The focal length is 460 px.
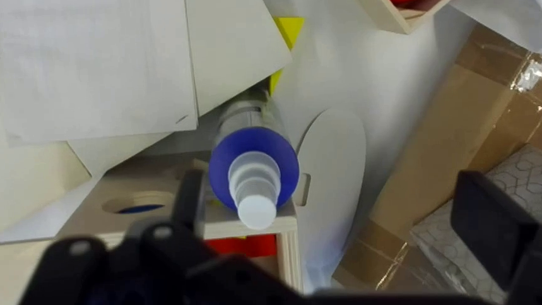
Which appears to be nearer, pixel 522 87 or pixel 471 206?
pixel 471 206

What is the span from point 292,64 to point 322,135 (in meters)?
0.068

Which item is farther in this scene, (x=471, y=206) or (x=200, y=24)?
(x=200, y=24)

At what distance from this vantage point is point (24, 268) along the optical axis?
0.900 ft

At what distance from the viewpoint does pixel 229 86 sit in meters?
0.352

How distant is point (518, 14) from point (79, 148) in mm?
338

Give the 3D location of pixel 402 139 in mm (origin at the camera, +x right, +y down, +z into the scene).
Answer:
(116, -12, 422)

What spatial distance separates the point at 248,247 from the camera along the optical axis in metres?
0.375

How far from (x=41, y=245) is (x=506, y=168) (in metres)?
0.327

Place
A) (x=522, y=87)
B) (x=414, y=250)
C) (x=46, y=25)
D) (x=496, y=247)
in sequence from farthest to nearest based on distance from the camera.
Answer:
(x=414, y=250) > (x=522, y=87) > (x=46, y=25) > (x=496, y=247)

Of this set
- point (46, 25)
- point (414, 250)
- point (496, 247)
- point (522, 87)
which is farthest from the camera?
point (414, 250)

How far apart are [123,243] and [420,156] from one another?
310mm

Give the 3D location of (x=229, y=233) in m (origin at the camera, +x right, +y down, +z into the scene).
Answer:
(-0.024, 0.047, 0.270)

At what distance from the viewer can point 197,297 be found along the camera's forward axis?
0.306ft

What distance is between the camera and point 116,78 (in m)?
0.334

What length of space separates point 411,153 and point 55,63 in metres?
0.286

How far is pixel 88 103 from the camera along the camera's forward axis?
0.336 meters

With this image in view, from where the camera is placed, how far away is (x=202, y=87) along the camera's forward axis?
0.348 meters

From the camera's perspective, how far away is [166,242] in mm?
111

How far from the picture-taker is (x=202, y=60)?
0.343 meters

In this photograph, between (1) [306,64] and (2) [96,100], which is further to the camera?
(1) [306,64]

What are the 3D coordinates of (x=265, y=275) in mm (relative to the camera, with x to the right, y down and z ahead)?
(-1, 25, 94)
